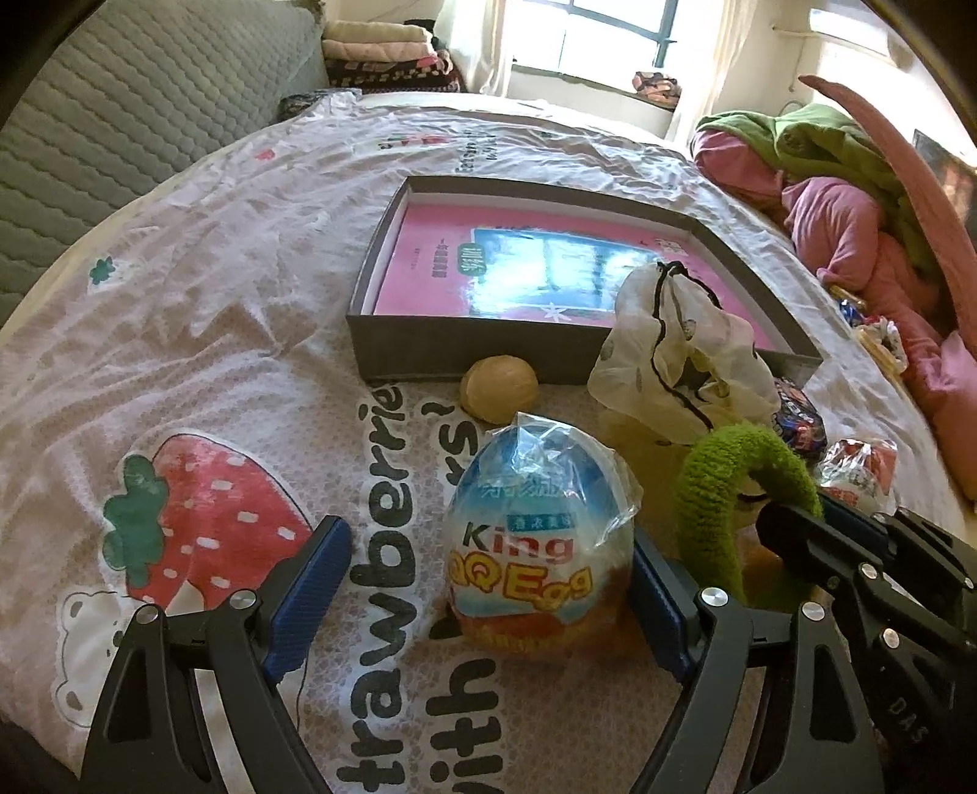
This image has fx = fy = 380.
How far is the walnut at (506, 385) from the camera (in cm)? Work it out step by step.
Physical size ≈ 3.4 cm
Edges: (462, 408), (534, 371)
Size in pixels = √((534 - 462)² + (408 - 371)²) = 81 px
Depth = focal length × physical size / size in pixels = 380 × 3.4 / 81 = 16.0 cm
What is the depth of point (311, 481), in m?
0.128
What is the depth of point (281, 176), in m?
0.330
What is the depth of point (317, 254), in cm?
23.2
